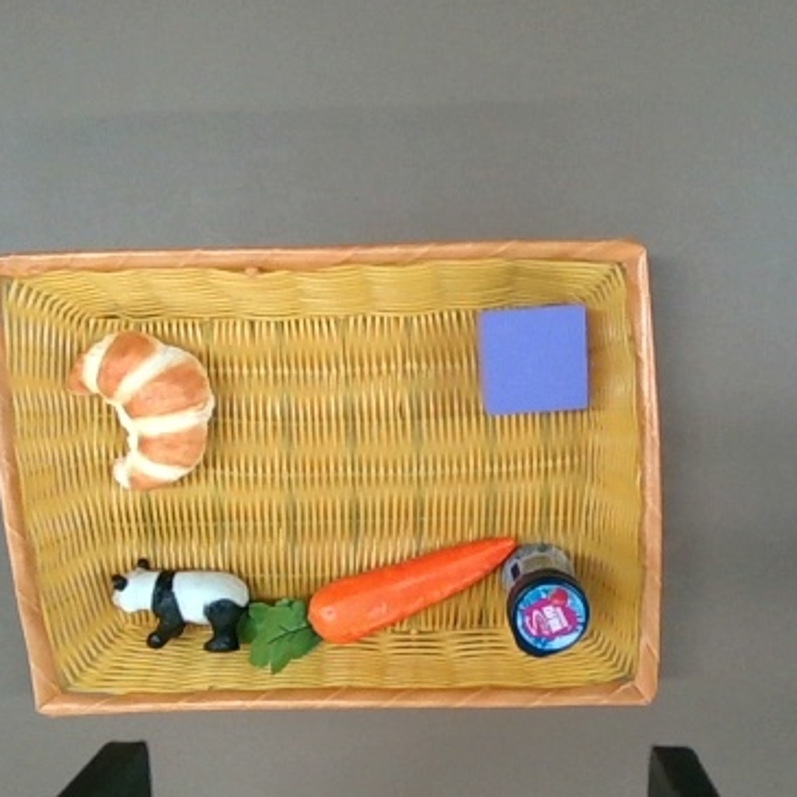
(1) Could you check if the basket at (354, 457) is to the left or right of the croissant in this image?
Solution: right
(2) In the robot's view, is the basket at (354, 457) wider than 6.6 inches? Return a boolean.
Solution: true
